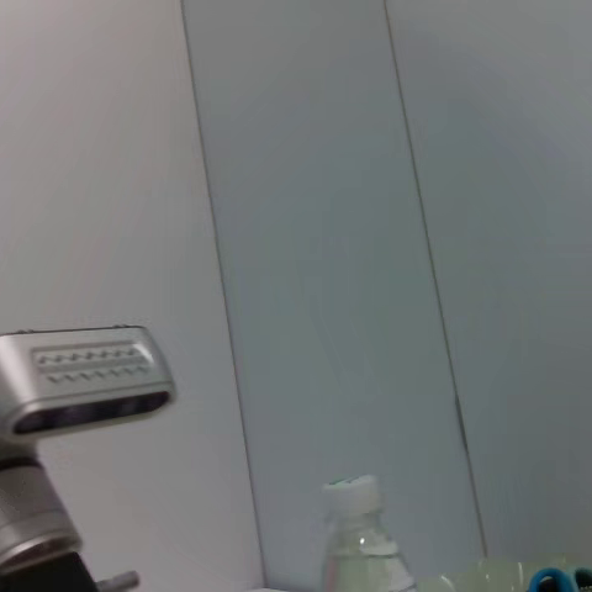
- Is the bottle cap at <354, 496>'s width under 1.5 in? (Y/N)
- Y.
